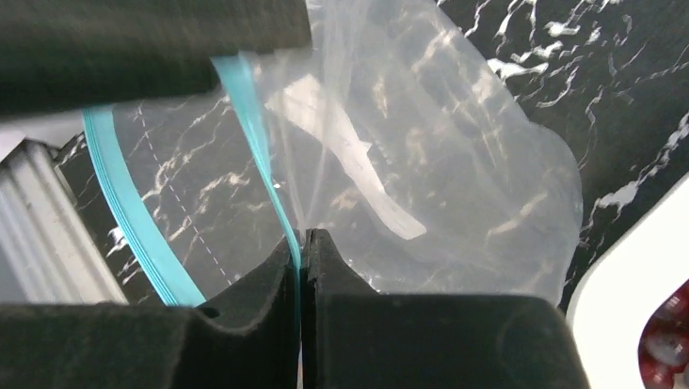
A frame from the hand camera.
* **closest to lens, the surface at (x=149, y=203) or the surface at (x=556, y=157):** The surface at (x=556, y=157).
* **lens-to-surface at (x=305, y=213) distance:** 0.34 metres.
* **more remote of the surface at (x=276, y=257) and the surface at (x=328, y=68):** The surface at (x=328, y=68).
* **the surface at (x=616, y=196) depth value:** 0.29 metres.
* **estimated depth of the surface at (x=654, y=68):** 0.30 metres.
